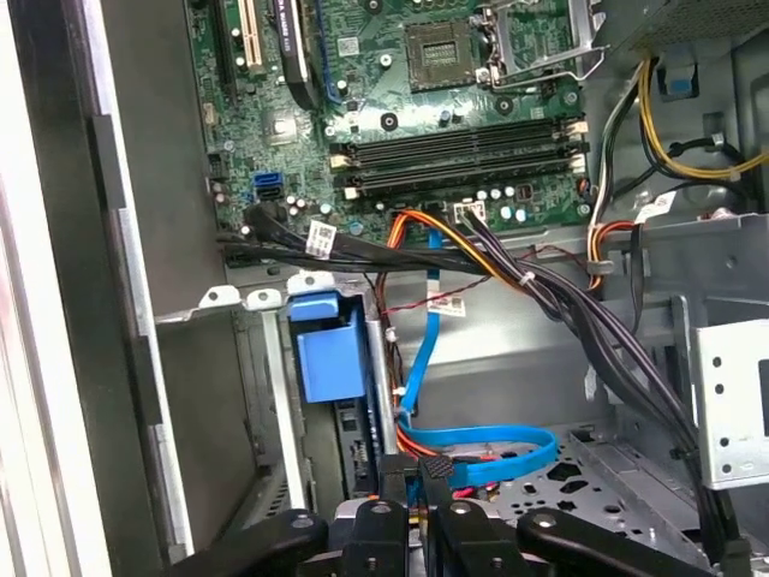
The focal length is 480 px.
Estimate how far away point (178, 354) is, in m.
0.23
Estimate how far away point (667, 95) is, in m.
0.32
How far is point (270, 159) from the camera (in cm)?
30.9
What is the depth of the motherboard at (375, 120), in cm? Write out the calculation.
Physical span ≈ 24.1 cm
Edge pixels: (202, 120), (583, 120)
Apparent span = 583 - 202 = 381 px
Distance from the camera = focal length * physical span / apparent span = 480 * 24.1 / 381 = 30.4 cm
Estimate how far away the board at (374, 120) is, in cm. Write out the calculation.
Physical span ≈ 21.1 cm
Edge pixels: (203, 120), (531, 120)
Apparent span = 531 - 203 = 328 px
Distance from the camera = focal length * physical span / apparent span = 480 * 21.1 / 328 = 30.9 cm
